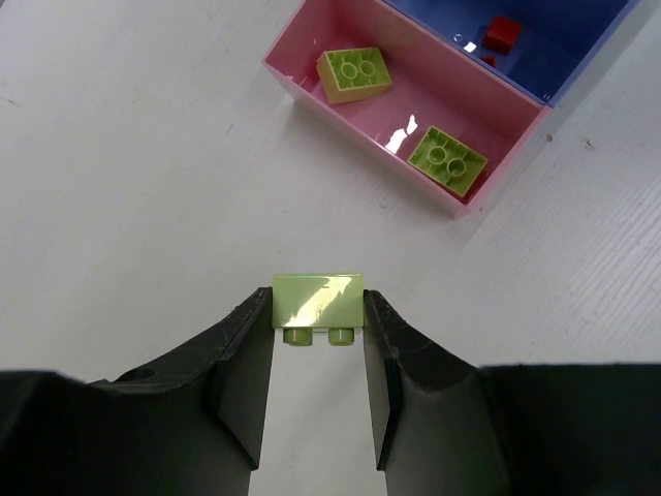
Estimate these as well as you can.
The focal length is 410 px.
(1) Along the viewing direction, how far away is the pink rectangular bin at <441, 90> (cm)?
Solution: About 29.9 centimetres.
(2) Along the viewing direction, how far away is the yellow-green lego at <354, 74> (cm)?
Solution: About 29.7 centimetres.
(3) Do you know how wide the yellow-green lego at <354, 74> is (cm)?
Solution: About 3.6 centimetres.
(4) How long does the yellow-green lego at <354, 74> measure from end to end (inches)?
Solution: About 2.0 inches.
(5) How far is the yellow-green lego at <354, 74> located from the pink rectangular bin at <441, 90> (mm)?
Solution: About 65 millimetres.
